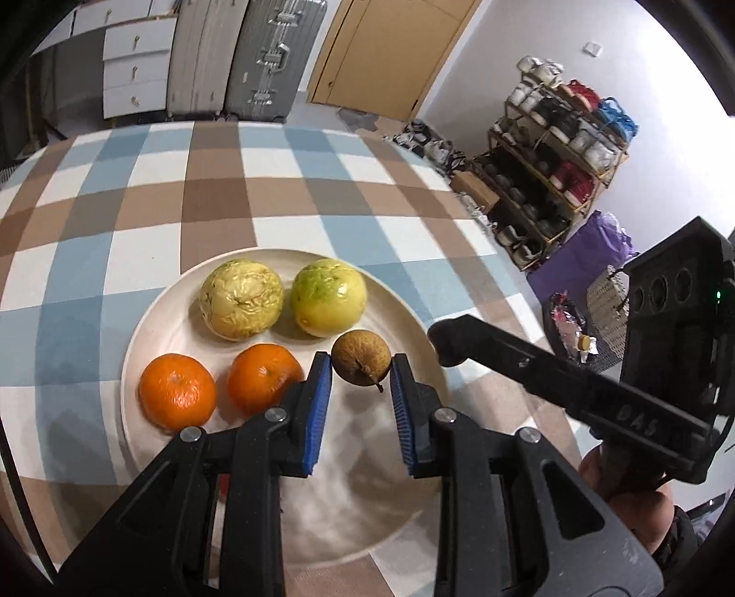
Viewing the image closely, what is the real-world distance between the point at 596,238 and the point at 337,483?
149.7cm

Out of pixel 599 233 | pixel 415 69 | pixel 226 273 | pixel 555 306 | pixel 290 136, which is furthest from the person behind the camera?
pixel 415 69

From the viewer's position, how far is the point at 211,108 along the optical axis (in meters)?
1.15

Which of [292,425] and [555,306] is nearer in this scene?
[292,425]

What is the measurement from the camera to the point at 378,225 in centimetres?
33.1

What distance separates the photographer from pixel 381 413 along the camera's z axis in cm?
19.7

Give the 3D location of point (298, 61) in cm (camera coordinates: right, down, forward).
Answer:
(-32.5, -120.2, 111.6)

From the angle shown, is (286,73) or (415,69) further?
(415,69)

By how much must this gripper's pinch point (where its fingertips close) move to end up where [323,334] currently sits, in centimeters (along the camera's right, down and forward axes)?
(-2.5, -0.4, 6.0)

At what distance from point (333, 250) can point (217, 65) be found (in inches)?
57.16

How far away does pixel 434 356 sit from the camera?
0.696ft

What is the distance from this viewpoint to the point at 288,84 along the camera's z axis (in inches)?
47.76

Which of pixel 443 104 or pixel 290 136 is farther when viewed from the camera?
pixel 443 104

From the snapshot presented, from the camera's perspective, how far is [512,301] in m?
0.35

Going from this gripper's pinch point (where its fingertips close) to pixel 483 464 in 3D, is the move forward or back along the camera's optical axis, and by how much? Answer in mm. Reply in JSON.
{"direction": "back", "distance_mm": 76}

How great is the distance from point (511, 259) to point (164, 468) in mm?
1756

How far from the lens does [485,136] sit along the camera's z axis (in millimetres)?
1829

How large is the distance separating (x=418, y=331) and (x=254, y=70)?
60.94 inches

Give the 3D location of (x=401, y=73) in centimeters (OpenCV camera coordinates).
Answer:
(34.6, -181.0, 186.2)

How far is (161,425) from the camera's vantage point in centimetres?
11.8

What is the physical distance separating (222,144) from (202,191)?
4.45 inches

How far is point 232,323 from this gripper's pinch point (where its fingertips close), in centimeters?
8.2

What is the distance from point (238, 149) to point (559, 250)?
5.047 feet

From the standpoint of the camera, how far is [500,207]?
5.065ft

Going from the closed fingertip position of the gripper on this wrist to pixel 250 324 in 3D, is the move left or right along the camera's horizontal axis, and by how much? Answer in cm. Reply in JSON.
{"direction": "left", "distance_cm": 6.6}

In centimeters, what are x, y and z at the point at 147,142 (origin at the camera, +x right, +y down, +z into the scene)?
(-29.8, -20.6, 27.2)

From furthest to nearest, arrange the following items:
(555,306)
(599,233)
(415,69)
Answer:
(415,69) > (599,233) > (555,306)
